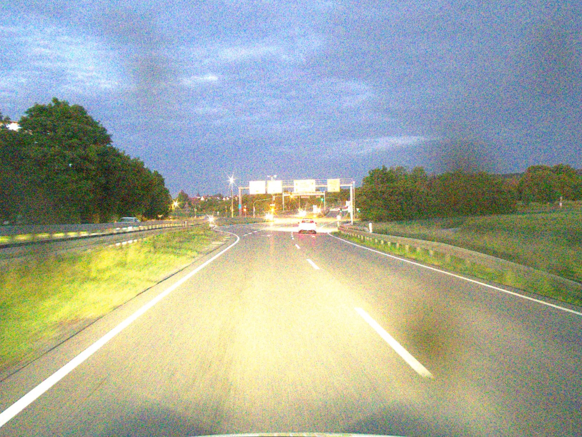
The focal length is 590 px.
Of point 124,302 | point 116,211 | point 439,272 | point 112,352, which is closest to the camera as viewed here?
point 112,352

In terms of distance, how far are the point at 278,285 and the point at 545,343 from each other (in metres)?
6.73

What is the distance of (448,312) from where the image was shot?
9.38 m

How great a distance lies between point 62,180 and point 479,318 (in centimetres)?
5124

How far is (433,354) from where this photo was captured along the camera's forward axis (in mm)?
6612

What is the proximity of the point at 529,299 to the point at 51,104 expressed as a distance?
5497 cm

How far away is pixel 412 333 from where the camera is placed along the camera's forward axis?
25.2 ft

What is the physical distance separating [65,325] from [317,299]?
14.5 ft

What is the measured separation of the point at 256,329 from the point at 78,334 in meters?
2.39

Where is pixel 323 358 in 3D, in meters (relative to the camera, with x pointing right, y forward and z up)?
(0.35, 6.36, -1.44)

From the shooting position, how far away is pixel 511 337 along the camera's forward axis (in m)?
7.52

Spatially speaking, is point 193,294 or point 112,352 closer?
point 112,352

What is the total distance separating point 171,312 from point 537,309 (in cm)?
599

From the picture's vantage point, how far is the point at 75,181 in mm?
56220

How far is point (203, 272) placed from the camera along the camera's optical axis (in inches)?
625

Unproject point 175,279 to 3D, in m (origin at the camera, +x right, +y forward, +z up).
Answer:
(-2.82, 14.23, -1.42)

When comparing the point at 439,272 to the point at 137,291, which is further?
the point at 439,272

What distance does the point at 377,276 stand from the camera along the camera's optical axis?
14.9 metres

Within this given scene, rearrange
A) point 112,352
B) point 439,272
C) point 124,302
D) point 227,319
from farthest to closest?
point 439,272 > point 124,302 > point 227,319 > point 112,352

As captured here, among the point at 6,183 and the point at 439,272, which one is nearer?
the point at 439,272

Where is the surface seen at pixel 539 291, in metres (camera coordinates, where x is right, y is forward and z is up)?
(5.20, 12.45, -1.45)

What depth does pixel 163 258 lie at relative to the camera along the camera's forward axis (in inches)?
741

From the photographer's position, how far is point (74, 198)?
2283 inches
